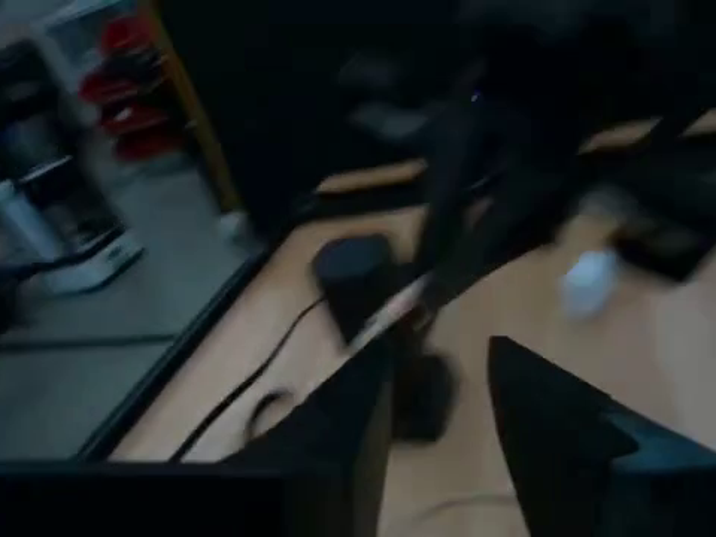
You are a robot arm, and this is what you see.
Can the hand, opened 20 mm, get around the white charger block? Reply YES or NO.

NO

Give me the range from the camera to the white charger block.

The camera is 423 mm from the white charger block.

